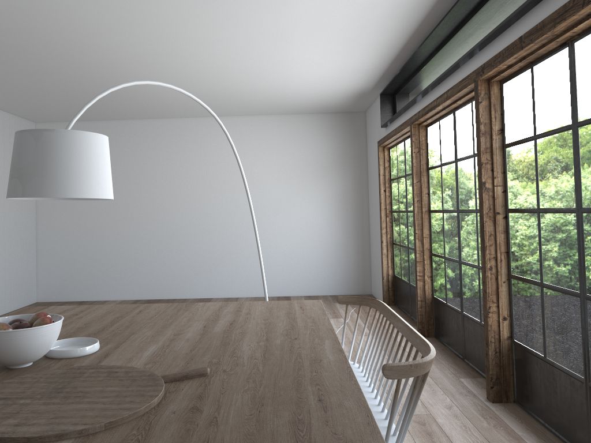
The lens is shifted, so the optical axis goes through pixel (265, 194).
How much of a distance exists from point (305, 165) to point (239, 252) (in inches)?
66.9

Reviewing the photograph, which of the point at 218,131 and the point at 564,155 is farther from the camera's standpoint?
the point at 218,131

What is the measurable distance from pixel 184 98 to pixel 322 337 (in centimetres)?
509

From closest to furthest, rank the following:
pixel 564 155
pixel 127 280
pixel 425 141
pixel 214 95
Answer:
pixel 564 155, pixel 425 141, pixel 214 95, pixel 127 280

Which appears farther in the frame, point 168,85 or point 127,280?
point 127,280

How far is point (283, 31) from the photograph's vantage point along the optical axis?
4.34 meters

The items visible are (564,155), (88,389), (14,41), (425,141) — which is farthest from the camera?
(425,141)

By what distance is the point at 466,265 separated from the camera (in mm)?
4181

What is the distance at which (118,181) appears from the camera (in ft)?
26.4

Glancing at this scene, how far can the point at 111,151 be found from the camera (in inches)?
318

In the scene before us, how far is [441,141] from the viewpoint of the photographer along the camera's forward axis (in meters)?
4.77

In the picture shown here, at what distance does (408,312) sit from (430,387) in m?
2.56

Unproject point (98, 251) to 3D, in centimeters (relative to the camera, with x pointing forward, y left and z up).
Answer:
(803, 263, -91)

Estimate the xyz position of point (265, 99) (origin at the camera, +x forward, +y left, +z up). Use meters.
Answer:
(6.94, 0.01, 1.29)

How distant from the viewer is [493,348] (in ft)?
11.2

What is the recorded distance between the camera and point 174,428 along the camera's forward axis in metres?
1.32

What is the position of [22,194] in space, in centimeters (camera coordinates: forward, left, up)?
(210, 100, 0)

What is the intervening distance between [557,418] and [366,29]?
3.15 m

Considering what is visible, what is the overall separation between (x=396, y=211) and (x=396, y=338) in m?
4.56

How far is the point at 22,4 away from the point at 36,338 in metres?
2.77

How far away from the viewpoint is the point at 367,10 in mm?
3945

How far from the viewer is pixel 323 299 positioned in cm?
757

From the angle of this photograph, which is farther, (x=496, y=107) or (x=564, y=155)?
(x=496, y=107)
